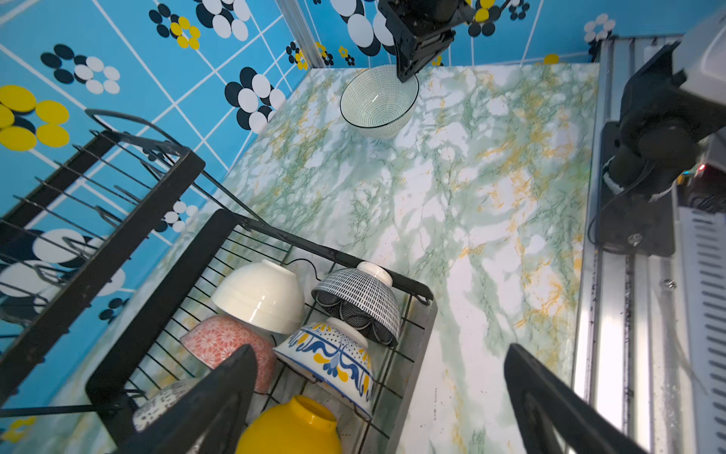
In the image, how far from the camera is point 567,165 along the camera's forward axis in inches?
15.11

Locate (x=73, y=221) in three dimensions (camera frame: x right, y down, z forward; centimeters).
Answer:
(-53.7, 1.2, 45.2)

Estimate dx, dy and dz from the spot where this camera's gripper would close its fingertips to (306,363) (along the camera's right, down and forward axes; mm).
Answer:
(-61, 73, 128)

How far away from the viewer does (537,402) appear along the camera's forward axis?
71 millimetres

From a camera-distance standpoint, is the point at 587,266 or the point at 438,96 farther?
the point at 438,96

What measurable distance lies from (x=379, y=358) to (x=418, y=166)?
0.986ft

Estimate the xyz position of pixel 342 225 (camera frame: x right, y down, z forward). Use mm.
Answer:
(-57, 18, 447)

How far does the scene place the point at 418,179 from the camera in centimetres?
45.1

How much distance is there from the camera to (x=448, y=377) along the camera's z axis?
0.966 feet

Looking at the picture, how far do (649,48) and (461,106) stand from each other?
0.319m

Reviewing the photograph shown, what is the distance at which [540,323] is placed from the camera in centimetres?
29.6

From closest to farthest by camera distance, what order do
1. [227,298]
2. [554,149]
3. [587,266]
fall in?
[227,298]
[587,266]
[554,149]

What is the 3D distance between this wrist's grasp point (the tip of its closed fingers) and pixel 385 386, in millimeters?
242

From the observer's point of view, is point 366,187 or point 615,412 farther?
point 366,187

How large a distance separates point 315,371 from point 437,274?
202 mm

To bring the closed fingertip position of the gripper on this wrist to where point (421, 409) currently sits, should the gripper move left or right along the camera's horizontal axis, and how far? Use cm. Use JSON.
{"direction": "right", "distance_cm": 5.2}

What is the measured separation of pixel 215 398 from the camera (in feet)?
0.234

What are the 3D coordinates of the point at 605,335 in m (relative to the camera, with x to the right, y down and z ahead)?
(0.248, 0.123, 0.274)

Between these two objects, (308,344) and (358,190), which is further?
(358,190)

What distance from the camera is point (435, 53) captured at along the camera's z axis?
0.308m

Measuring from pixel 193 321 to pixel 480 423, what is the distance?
1.464 feet

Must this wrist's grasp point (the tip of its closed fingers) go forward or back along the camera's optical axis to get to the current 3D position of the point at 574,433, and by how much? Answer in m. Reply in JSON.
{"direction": "back", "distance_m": 0.037}

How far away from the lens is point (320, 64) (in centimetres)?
81.2

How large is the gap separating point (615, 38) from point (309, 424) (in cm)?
73.5

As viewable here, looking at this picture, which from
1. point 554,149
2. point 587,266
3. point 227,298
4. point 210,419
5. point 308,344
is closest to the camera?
point 210,419

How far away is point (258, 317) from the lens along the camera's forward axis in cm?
28.3

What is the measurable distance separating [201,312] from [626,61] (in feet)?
2.745
